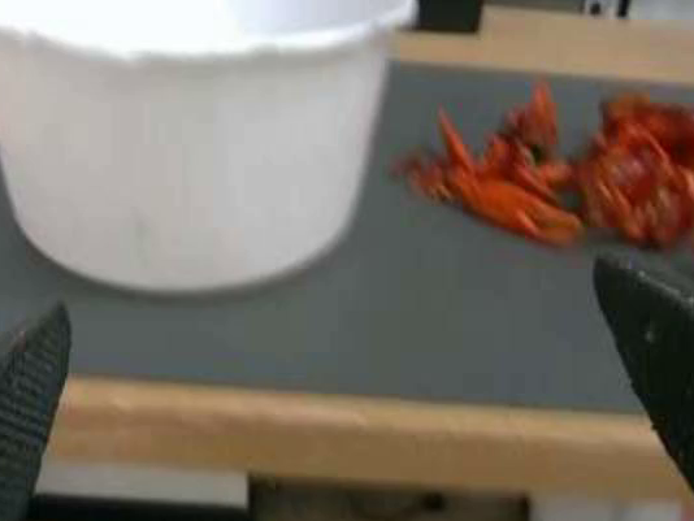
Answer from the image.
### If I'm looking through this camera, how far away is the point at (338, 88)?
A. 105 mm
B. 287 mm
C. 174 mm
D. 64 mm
B.

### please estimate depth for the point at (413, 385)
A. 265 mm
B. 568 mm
A.

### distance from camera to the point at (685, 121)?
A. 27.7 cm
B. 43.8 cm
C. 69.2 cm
B.

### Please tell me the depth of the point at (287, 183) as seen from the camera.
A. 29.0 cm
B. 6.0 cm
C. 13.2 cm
A.

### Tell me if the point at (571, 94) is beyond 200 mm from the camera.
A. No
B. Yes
B.

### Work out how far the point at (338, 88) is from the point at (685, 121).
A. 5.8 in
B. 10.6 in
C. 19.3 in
B.

